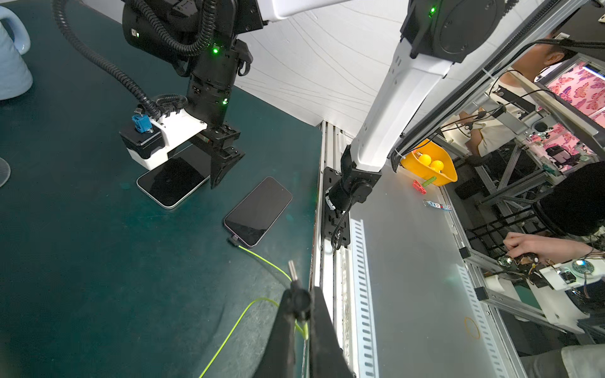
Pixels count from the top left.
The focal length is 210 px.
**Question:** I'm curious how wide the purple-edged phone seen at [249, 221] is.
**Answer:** 2.8 inches

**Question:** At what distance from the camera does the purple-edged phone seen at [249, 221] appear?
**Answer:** 15.4 inches

